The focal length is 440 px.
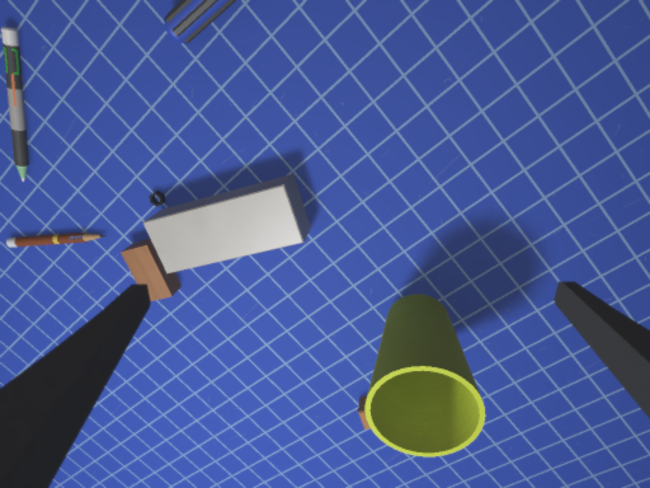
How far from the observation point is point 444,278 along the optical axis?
12.44 inches

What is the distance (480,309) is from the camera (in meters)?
0.321

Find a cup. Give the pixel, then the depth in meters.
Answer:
[423, 397], 0.295 meters

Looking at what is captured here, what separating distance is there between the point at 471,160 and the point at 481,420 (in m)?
0.154

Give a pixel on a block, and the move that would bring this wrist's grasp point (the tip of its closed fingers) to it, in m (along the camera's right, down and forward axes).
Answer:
(230,225), offset (-0.071, -0.025, 0.178)

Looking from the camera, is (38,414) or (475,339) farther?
(475,339)

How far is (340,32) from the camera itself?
0.263 m

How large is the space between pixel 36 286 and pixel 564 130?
0.419 m

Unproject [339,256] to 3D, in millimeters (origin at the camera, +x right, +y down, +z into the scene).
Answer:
(11, 9, 322)

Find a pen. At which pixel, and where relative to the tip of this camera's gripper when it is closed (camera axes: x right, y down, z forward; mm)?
(15, 98), offset (-219, -112, 186)

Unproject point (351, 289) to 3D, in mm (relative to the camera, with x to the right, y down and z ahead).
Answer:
(20, 34, 331)

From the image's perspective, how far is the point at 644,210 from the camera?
0.277 metres

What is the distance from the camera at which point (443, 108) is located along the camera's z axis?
0.271m

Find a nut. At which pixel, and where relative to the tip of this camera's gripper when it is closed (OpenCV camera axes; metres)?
(160, 196), offset (-0.126, -0.047, 0.202)

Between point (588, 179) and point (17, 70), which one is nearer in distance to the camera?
point (588, 179)

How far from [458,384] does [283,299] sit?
5.54 inches

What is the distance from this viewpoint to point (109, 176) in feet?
1.064

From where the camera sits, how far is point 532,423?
35.5 centimetres

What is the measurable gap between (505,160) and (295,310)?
186mm

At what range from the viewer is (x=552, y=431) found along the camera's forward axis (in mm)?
355

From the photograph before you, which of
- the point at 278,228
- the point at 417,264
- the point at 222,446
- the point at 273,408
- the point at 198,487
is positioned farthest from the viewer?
the point at 198,487
